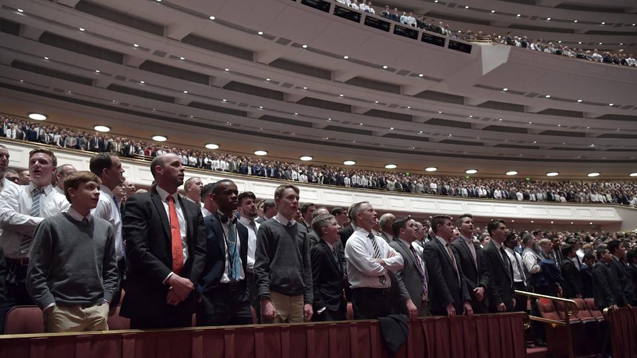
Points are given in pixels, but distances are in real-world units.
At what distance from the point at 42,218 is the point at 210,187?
48.2 inches

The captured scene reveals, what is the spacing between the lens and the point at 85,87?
48.9ft

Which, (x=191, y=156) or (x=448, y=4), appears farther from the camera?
(x=448, y=4)

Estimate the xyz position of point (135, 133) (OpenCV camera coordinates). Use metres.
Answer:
(-6.35, -1.58, 17.17)

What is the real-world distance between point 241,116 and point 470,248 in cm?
1426

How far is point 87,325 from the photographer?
103 inches

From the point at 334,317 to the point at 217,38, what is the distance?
1174cm

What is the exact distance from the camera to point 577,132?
75.9 ft

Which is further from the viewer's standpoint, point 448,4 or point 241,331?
point 448,4

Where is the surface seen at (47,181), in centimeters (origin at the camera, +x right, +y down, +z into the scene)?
(-186, 2, 339)

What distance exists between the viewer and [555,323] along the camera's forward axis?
5598 mm

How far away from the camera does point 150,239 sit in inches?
110

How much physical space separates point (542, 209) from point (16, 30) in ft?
62.6

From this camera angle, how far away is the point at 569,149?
23.9 metres

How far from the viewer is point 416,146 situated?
22281 millimetres

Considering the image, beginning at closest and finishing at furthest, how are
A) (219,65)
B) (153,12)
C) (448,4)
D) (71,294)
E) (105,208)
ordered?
(71,294)
(105,208)
(153,12)
(219,65)
(448,4)

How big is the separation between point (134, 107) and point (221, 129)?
342 cm

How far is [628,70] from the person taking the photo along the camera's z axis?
60.1 ft

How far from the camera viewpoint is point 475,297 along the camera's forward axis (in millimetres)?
4766

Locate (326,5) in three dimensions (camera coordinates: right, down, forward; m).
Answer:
(0.23, -4.80, 13.68)

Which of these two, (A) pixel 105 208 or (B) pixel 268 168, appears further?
(B) pixel 268 168

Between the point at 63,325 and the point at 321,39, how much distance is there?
12.9m

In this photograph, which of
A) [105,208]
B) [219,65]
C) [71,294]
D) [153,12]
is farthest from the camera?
[219,65]
